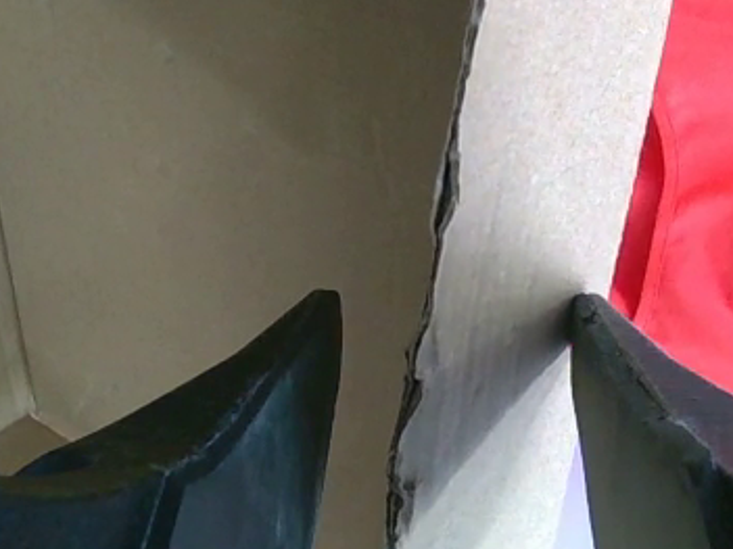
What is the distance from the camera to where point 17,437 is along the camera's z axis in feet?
0.936

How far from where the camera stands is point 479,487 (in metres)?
0.143

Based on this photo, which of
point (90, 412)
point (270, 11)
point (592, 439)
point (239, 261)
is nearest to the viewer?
point (592, 439)

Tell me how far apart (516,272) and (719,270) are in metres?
0.420

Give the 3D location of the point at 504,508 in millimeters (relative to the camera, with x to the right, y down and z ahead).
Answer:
(26, 44, 155)

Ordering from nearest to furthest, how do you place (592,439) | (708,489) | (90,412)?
(708,489), (592,439), (90,412)

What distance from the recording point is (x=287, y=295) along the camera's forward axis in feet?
0.665

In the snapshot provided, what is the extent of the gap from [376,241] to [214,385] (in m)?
0.080

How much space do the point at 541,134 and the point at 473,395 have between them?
0.042m

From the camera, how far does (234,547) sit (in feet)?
0.290

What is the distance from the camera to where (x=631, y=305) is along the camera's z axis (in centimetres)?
52.8

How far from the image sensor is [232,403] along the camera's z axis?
98mm

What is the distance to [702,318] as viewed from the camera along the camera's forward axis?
50.3 centimetres

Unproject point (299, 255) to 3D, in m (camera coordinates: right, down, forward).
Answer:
(-0.015, -0.005, 0.195)

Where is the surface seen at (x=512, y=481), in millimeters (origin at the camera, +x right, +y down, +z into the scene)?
(27, 38, 152)

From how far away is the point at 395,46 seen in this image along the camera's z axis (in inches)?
6.11

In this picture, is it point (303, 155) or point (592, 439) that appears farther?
point (303, 155)

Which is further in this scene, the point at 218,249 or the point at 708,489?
the point at 218,249

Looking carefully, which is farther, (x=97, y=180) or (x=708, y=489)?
(x=97, y=180)

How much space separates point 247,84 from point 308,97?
0.63 inches

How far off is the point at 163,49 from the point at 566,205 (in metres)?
0.109

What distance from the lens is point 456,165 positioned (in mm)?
99

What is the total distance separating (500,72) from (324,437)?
69 mm
